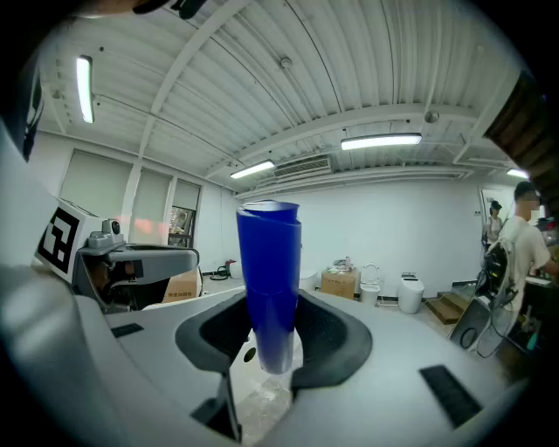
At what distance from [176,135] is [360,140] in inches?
117.77

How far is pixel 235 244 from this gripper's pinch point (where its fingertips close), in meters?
4.473

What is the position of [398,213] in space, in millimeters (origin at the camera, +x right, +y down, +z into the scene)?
(2476, -256, 2122)

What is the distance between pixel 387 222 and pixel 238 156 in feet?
10.790

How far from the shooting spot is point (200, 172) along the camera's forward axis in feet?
9.936

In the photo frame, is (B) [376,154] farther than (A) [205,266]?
No

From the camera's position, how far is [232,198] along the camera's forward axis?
426.8 cm

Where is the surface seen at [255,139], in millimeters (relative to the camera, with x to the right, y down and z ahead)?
(-382, -1518, 2045)

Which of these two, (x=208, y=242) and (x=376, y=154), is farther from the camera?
(x=208, y=242)

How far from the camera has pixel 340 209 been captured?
9.238 ft

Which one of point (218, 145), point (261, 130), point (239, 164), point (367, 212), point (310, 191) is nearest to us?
point (261, 130)

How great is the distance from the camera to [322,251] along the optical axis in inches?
115.04

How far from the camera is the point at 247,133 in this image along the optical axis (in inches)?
75.07

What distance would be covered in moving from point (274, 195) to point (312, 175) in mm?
1406

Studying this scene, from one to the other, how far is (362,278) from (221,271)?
3.541 metres

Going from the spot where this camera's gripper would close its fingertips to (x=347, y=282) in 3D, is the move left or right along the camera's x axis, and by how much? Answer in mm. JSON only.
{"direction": "right", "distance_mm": 1103}

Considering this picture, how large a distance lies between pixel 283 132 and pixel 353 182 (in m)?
1.865

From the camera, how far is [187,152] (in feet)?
7.519

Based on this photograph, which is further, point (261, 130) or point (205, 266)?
point (205, 266)

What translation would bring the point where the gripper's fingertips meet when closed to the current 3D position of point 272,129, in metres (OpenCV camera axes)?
(-0.063, -1.597, 1.728)

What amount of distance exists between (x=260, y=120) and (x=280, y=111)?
0.344m

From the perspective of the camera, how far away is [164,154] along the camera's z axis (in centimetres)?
220.9

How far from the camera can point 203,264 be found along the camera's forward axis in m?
3.394

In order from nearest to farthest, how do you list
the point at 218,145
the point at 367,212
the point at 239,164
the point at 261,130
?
1. the point at 261,130
2. the point at 218,145
3. the point at 367,212
4. the point at 239,164

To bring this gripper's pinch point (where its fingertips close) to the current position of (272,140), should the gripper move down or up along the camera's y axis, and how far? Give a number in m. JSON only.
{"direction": "up", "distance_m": 1.469}

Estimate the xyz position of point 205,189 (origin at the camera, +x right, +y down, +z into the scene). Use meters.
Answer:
(-2.064, -1.067, 3.455)

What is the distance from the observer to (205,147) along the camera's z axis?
220.3cm
